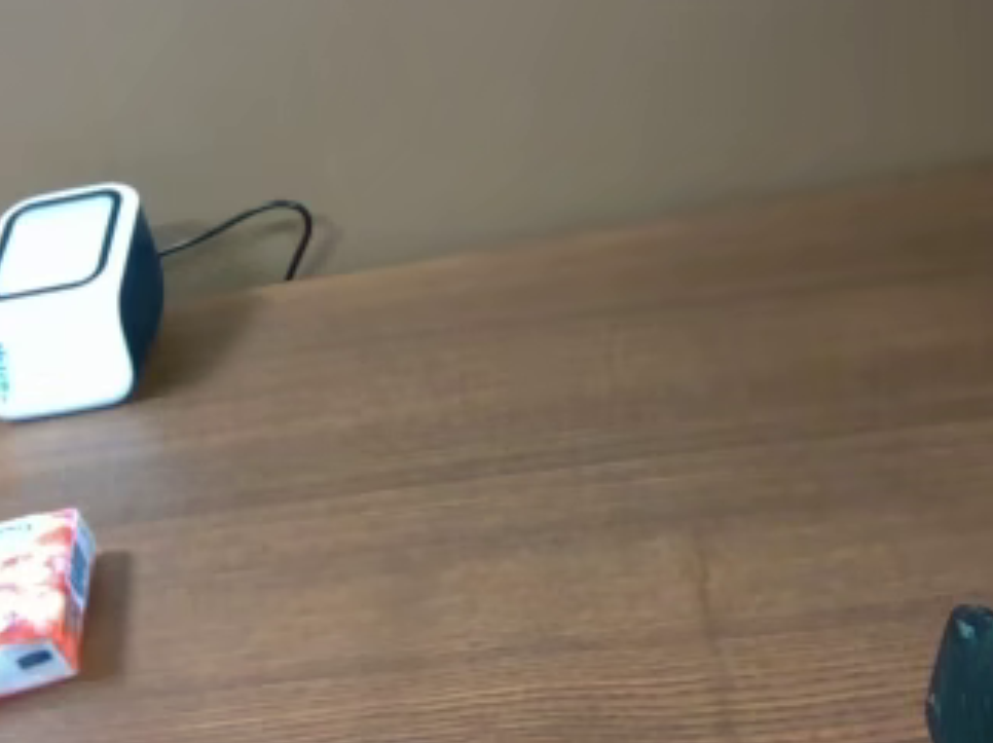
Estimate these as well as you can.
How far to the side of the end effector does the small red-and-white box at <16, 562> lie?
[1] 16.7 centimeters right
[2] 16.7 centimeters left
2
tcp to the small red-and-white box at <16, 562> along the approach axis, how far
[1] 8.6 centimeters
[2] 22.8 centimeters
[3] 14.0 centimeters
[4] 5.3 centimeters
2
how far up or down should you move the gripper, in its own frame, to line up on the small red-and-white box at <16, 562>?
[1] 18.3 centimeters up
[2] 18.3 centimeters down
2
